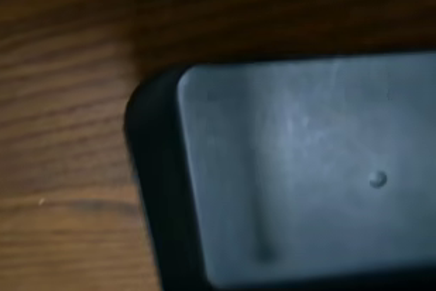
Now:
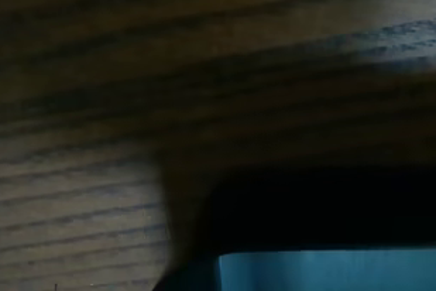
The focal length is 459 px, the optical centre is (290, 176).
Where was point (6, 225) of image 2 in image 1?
[28, 115]
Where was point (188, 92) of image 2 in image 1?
[155, 2]
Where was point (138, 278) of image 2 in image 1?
[127, 159]
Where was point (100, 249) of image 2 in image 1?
[98, 134]
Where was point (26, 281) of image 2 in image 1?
[43, 164]
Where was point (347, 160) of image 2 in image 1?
[272, 52]
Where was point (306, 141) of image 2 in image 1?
[241, 38]
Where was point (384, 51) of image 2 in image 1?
out of view
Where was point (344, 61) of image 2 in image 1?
out of view
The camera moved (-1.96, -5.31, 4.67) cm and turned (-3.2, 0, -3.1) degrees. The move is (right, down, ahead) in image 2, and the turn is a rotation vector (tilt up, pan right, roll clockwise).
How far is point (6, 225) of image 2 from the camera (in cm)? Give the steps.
Same point in image 1: (28, 115)
Lens distortion: small
With the camera's turn undone = (28, 115) rotated by (3.2, 0, 3.1) degrees = (30, 74)
Disparity in y = 74 - 225 = -151 px
Pixels from centre = 74 - 176 = -102 px
Depth = (focal length · move down - pixels from centre · move ahead) / disparity = (459 · (-5.31) - (-102) · 4.67) / (-151) = (-2437.29 - (-476.34)) / (-151) = -1960.95 / (-151) = 13.0 cm
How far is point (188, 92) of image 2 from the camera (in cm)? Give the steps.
Same point in image 1: (155, 2)
Lens distortion: small
With the camera's turn undone = (155, 2) rotated by (3.2, 0, 3.1) degrees = (162, -35)
Disparity in y = -35 - 92 = -127 px
Pixels from centre = -35 - 176 = -211 px
Depth = (focal length · move down - pixels from centre · move ahead) / disparity = (459 · (-5.31) - (-211) · 4.67) / (-127) = (-2437.29 - (-985.37)) / (-127) = -1451.92 / (-127) = 11.4 cm
